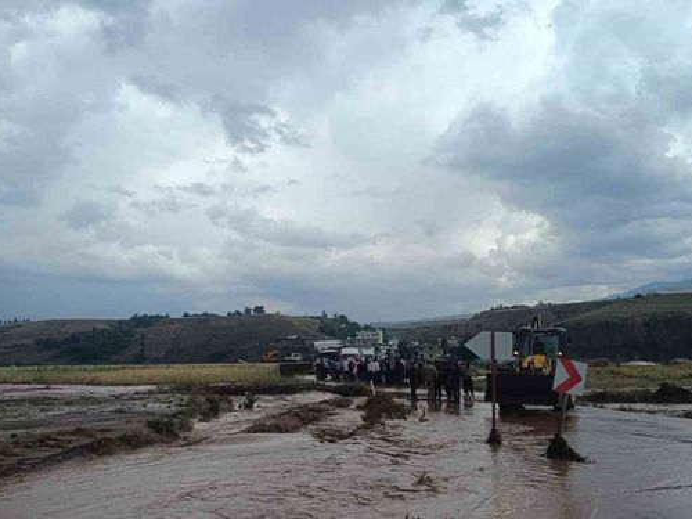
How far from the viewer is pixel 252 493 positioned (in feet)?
38.7

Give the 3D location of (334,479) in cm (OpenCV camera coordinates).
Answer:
(-19, 358, 1303)

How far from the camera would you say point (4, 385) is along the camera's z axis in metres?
55.2

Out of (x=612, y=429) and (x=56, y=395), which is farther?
(x=56, y=395)

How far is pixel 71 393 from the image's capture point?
42.7 m

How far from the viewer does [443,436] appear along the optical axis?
19344 millimetres

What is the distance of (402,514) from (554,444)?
6127 millimetres

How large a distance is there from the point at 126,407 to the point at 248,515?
851 inches

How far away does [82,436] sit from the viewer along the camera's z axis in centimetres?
1930

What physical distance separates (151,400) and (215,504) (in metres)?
24.9

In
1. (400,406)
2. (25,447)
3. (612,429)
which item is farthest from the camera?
(400,406)

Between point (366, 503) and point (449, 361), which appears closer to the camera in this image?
point (366, 503)

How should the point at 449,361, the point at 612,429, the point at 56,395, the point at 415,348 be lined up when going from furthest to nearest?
the point at 415,348
the point at 56,395
the point at 449,361
the point at 612,429

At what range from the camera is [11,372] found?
72343 mm

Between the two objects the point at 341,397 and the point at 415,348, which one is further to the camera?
the point at 415,348

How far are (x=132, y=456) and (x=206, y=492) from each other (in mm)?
5191

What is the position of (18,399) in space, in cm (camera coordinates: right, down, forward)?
(-1520, 650, 3774)

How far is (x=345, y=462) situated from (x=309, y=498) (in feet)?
11.6

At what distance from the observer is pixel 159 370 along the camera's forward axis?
72.4 meters

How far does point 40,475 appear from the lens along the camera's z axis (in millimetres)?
13941

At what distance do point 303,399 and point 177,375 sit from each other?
83.0 feet

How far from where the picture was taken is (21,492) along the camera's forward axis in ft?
40.4

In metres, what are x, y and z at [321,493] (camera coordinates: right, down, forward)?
(-0.35, 3.45, 11.83)
